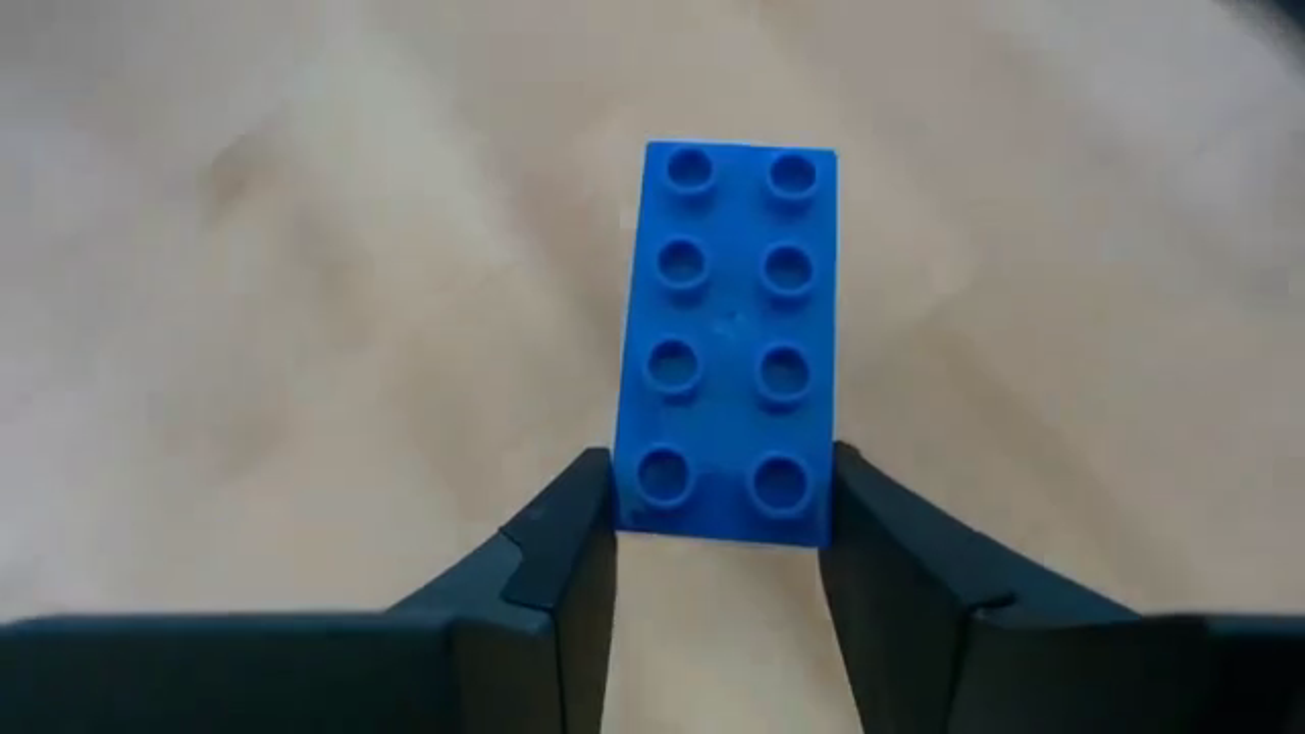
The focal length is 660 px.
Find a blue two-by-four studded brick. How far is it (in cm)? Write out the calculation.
Position in the image: (722, 457)
Opposite edges: (719, 536), (741, 145)
Apparent span = √((741 - 719)² + (536 - 145)²) = 392 px
Physical span ≈ 6.1 cm
Distance = focal length × physical span / apparent span = 660 × 6.1 / 392 = 10.3 cm
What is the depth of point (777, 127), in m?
0.174
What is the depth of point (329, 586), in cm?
16.9
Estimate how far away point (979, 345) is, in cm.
15.4
